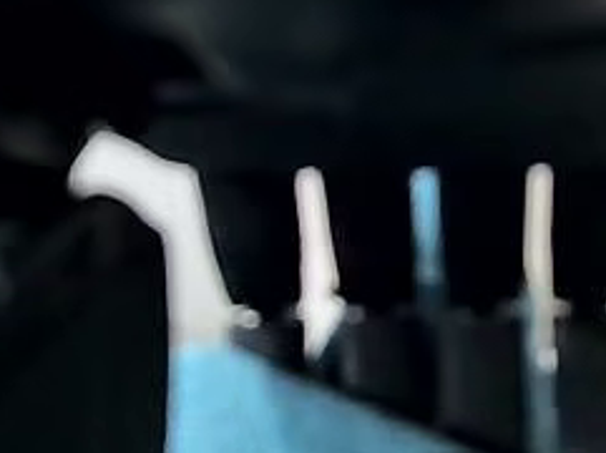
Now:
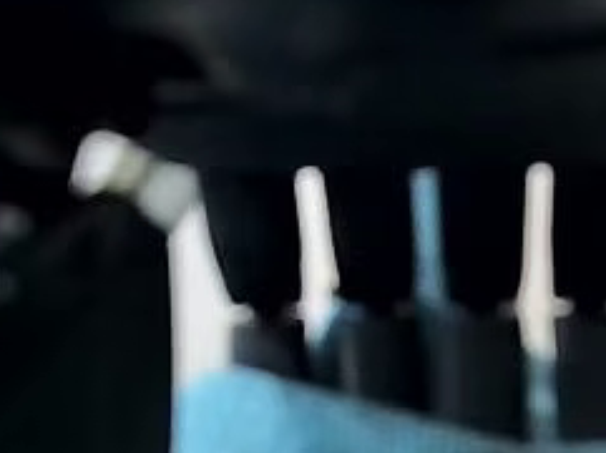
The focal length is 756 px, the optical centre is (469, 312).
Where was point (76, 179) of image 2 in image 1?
on the gripper
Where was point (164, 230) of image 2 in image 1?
on the gripper
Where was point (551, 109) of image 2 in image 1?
on the gripper
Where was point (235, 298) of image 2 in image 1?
on the gripper
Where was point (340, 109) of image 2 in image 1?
on the gripper
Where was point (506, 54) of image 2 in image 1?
on the gripper
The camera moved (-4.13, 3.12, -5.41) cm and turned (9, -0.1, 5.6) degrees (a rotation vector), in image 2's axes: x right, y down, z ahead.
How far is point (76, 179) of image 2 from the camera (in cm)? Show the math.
Match in image 1: it moves with the camera, so can't triangulate
Estimated depth ≈ 6.4 cm
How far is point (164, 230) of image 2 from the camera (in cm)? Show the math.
Match in image 1: it moves with the camera, so can't triangulate
Estimated depth ≈ 7.1 cm
